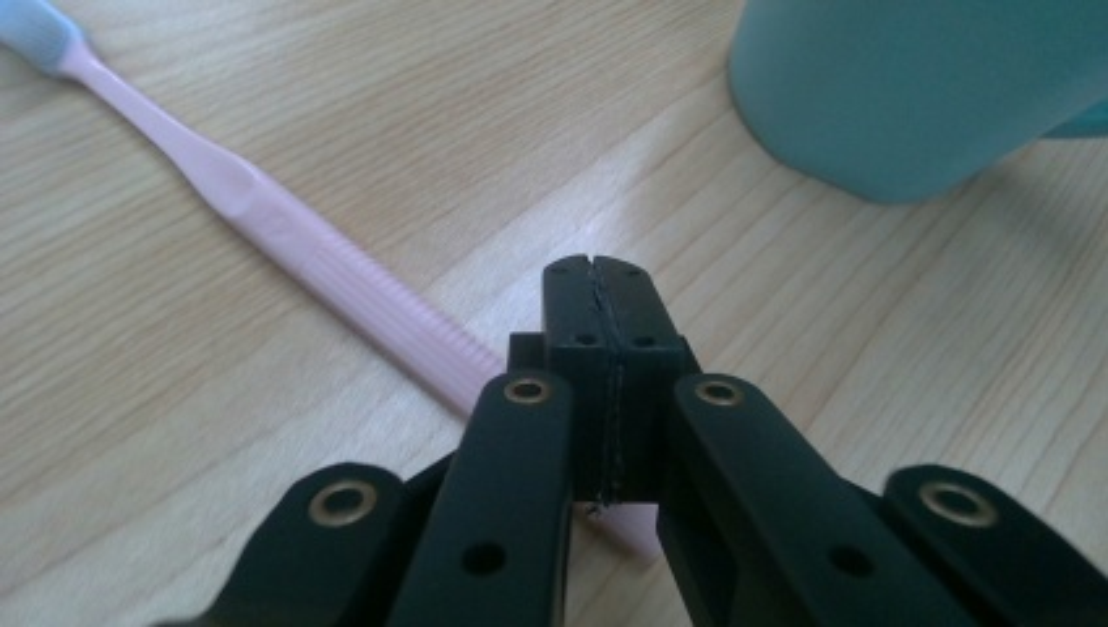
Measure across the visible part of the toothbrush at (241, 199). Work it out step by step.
Physical size ≈ 1.2 cm
Endpoints: (226, 218), (262, 173)
Apparent size = sqrt((262 - 226)^2 + (218 - 173)^2) = 58 px
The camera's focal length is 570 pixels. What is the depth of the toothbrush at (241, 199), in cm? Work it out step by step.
Depth = focal length * physical size / apparent size = 570 * 1.2 / 58 = 11.8 cm
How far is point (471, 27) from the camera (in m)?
0.147
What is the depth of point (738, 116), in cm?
14.9
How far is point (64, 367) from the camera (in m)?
0.101
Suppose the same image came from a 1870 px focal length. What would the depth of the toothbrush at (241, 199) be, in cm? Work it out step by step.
Depth = focal length * physical size / apparent size = 1870 * 1.2 / 58 = 38.7 cm
